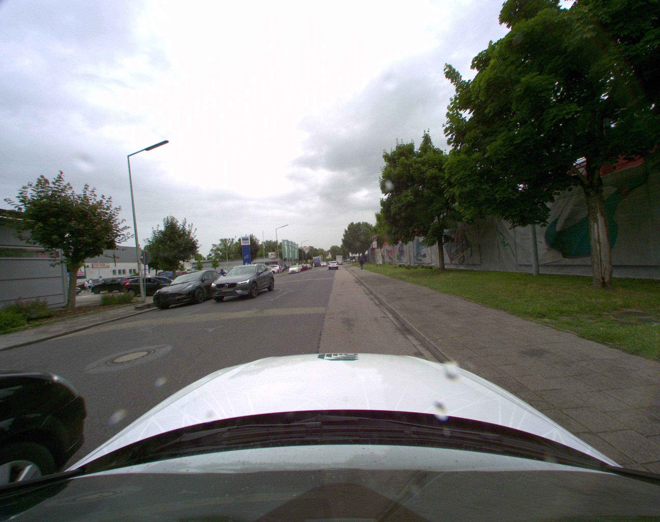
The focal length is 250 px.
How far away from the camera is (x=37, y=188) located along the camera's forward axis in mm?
11375

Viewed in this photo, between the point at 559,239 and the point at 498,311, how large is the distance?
7154 millimetres

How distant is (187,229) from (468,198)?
74.4 ft

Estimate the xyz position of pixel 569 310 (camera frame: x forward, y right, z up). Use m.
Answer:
(4.99, 4.74, -1.01)

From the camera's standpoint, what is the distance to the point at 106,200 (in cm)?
1298

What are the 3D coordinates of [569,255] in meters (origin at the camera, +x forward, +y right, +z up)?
(9.50, 9.04, 0.16)

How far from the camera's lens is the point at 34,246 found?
44.3ft

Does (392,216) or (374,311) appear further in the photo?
(392,216)

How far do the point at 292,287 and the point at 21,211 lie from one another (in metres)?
12.6

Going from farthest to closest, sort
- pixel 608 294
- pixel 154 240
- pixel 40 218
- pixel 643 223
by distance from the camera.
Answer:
pixel 154 240 > pixel 40 218 > pixel 643 223 > pixel 608 294

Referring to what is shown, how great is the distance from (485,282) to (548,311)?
495 cm

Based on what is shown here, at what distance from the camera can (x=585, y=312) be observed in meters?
4.85

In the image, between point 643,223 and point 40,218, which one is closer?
point 643,223

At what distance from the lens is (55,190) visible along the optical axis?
38.5 ft

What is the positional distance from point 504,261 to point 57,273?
25.4 meters

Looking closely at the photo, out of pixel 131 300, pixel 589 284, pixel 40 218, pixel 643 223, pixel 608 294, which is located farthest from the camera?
pixel 131 300

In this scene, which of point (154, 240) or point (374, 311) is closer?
point (374, 311)

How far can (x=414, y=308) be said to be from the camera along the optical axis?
681 cm

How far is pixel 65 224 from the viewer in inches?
458

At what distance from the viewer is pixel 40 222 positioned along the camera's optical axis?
37.1ft

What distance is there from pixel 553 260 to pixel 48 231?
22442mm

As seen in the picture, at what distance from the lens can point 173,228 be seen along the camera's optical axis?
22.1 m

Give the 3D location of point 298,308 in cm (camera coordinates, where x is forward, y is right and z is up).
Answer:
(810, -118, -157)
